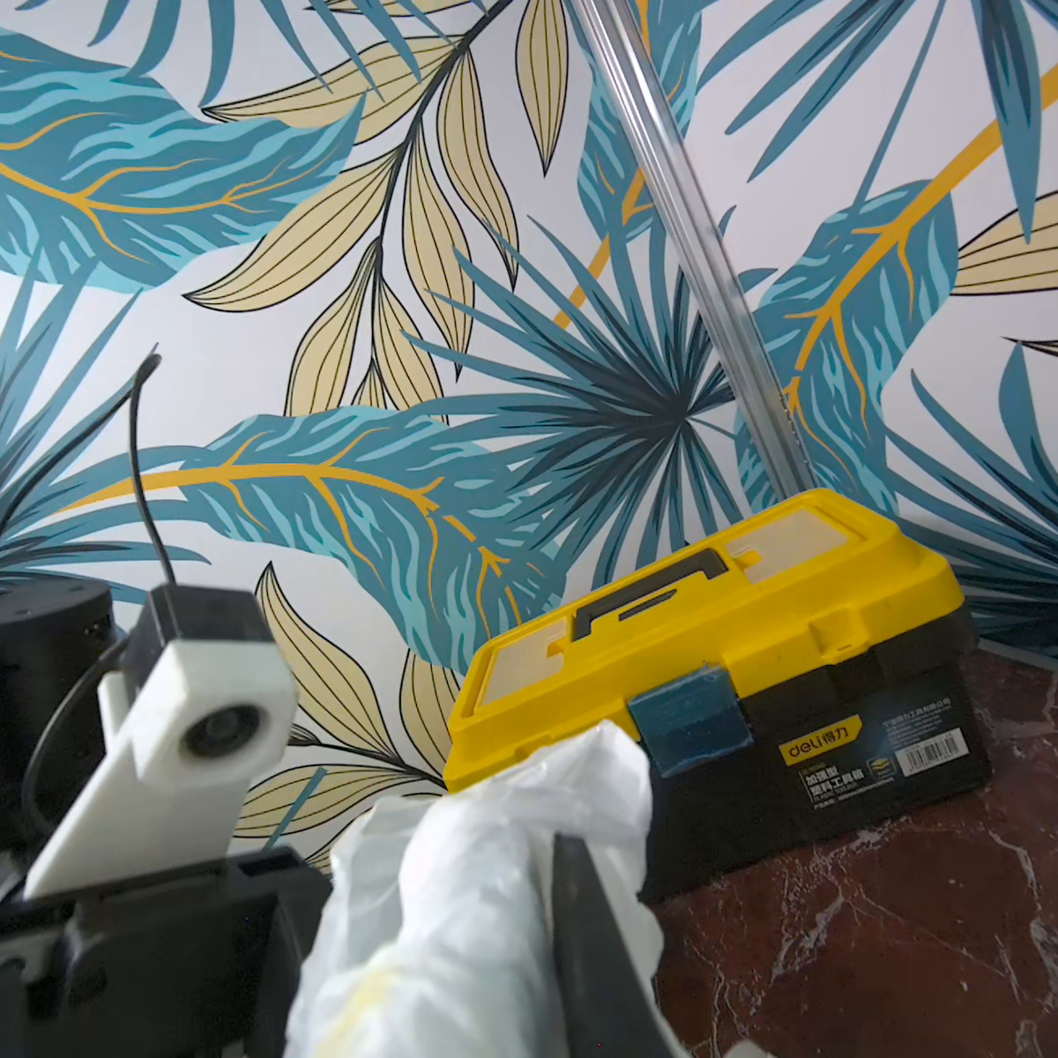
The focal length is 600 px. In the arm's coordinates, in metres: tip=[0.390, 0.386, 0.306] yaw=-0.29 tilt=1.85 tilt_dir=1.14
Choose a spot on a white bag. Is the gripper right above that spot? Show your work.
White bag: at (427, 975)
Going straight down, the gripper lands at: (530, 860)
Gap right in the image ≈ -0.007 m
Gap up in the image ≈ -0.028 m
Image right, in the arm's axes = (cos(yaw), sin(yaw)) = (cos(-0.29), sin(-0.29)) = (0.958, -0.286)
Image up, in the arm's axes = (-sin(yaw), cos(yaw)) = (0.286, 0.958)
Move = gap right × image right + gap up × image up = -0.007 × (0.958, -0.286) + (-0.028) × (0.286, 0.958) = (-0.015, -0.025) m
New position = tip + move = (0.390, 0.386) + (-0.015, -0.025) = (0.375, 0.361) m
Distance to move = √((-0.015)² + (-0.025)²) = 0.029 m
Lined up (within 0.02 m)? 0.029 ≥ 0.02, so no
